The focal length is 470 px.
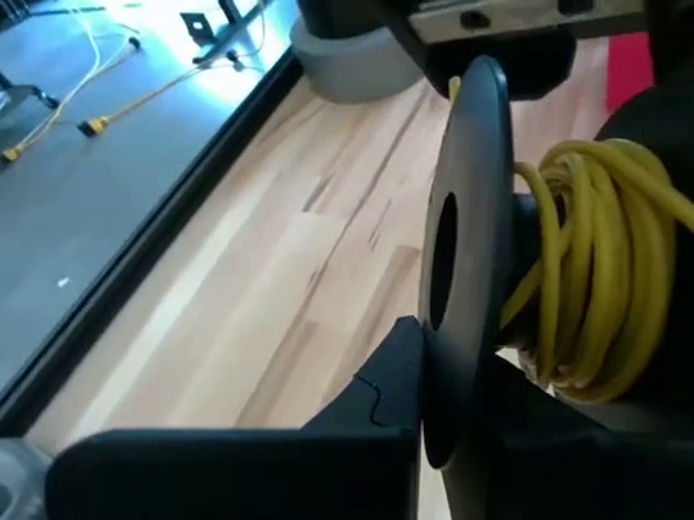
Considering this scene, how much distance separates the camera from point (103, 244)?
186.4cm

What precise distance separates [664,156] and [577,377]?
0.136 feet

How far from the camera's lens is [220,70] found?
262.3 cm

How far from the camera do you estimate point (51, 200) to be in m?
2.22

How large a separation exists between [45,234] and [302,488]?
7.840 feet

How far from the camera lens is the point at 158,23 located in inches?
131.74

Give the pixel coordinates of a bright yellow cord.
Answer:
(599, 275)

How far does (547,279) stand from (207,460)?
62 mm

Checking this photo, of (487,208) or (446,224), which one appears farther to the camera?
(446,224)

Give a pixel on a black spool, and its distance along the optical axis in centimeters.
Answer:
(474, 275), 6.8 centimeters

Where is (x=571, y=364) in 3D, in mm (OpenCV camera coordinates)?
(41, 19, 83)

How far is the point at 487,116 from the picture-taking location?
0.229 ft

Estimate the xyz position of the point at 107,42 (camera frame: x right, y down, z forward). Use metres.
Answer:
(-1.641, -1.497, 3.290)

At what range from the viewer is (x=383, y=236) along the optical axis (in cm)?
32.3

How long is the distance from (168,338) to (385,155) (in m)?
0.21

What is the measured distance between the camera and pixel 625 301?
76 mm

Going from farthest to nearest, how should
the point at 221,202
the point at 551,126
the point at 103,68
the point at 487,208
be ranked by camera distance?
the point at 103,68 > the point at 221,202 > the point at 551,126 > the point at 487,208

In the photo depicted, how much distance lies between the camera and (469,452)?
6.8 cm

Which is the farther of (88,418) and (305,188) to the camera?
(305,188)
